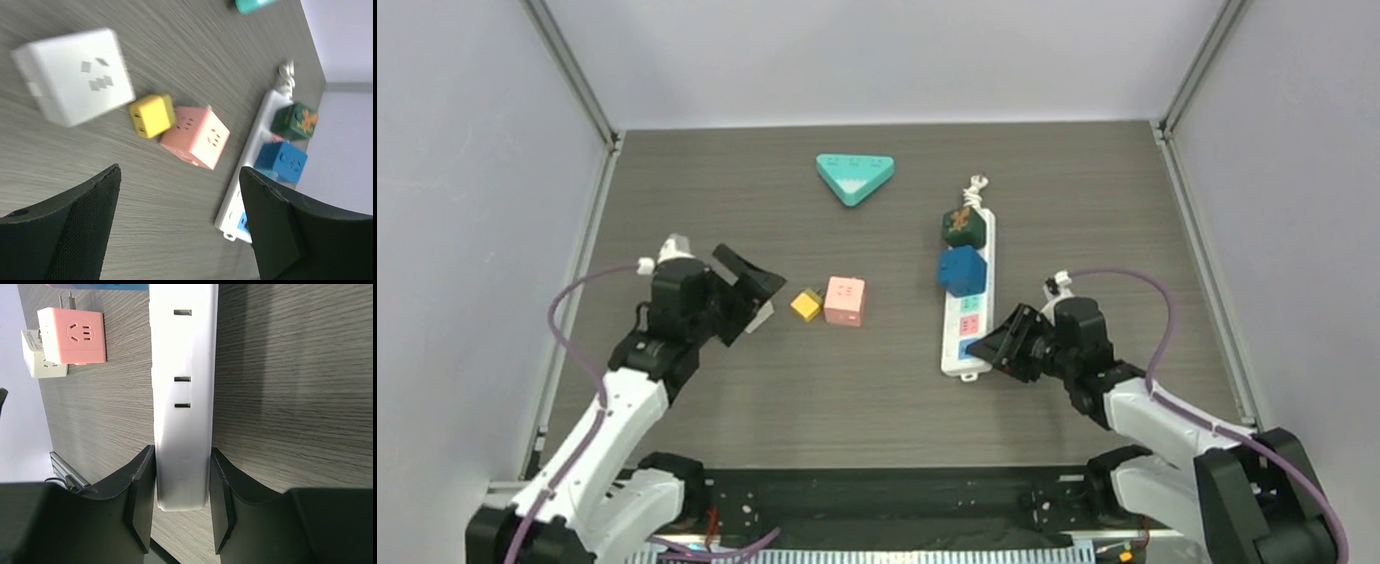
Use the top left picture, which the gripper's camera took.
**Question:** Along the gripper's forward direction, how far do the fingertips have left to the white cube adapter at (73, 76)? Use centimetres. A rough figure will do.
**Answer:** About 5 cm

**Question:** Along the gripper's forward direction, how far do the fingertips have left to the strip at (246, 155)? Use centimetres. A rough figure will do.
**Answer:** About 18 cm

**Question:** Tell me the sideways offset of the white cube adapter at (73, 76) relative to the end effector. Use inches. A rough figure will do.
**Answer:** 3 in to the left

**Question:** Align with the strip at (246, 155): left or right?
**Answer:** Right

